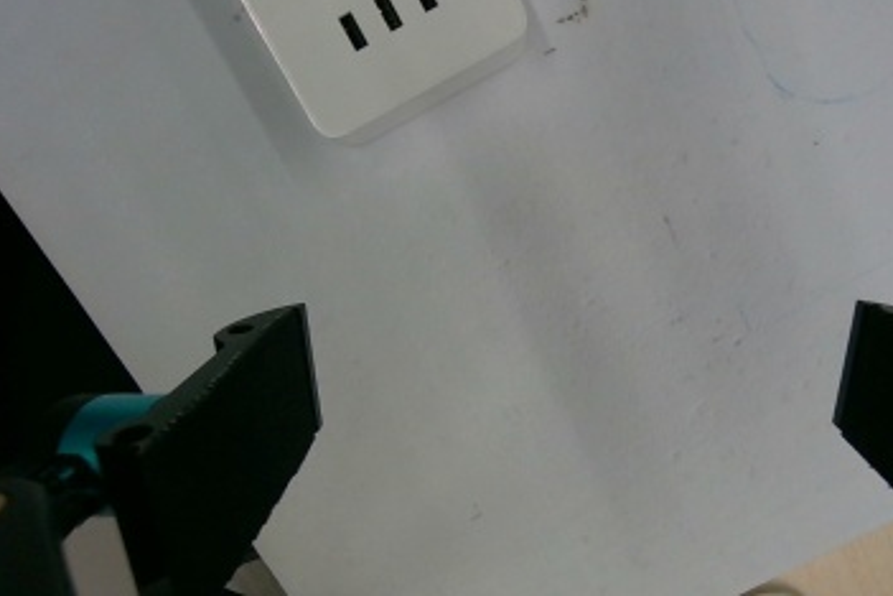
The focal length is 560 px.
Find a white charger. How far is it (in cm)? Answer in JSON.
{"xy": [380, 47], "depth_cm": 19.3}
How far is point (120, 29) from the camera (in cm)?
21.5
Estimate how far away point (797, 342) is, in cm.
24.8
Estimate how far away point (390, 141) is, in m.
0.226
